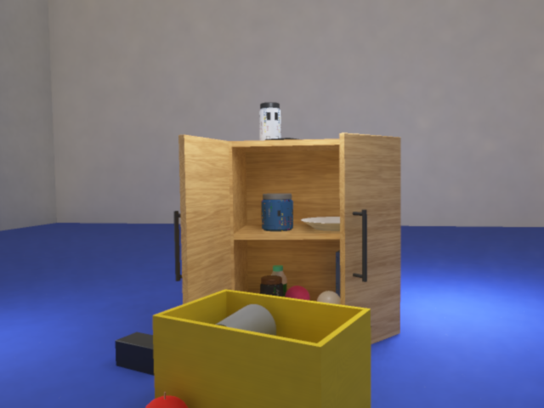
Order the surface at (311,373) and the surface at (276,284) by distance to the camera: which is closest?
surface at (311,373)

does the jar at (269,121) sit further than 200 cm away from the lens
no

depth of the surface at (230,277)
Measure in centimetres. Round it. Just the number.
119

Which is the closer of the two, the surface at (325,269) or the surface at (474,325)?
surface at (474,325)

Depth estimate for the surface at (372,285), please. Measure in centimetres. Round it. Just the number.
108

